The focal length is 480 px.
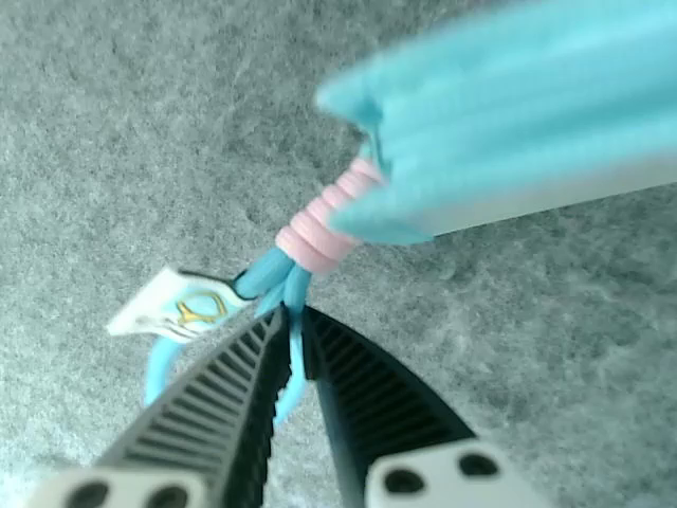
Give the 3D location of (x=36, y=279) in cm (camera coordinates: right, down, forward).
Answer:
(-13.8, 1.0, 21.9)

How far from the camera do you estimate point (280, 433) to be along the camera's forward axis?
209 mm

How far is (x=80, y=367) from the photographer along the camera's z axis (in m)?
0.225

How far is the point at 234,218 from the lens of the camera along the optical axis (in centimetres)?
19.1

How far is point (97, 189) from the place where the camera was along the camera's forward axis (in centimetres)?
20.1

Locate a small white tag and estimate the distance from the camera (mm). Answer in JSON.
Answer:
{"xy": [181, 305], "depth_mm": 134}

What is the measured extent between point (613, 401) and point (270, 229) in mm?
143

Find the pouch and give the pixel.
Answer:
(508, 118)

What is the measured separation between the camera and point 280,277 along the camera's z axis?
13.0 cm

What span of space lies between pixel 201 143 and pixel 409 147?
0.108 metres

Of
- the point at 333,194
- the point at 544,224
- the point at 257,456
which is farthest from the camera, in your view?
the point at 544,224

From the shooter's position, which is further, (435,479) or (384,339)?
(384,339)

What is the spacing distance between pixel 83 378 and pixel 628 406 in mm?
232

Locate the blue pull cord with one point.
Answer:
(270, 277)

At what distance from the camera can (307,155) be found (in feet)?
0.586

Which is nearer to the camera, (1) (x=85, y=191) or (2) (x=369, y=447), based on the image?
(2) (x=369, y=447)

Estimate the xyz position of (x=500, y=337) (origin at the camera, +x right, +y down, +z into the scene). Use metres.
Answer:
(0.061, 0.030, 0.179)

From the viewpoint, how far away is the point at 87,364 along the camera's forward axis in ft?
0.734

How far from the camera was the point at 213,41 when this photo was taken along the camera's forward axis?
0.176 meters

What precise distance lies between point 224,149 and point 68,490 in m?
0.138
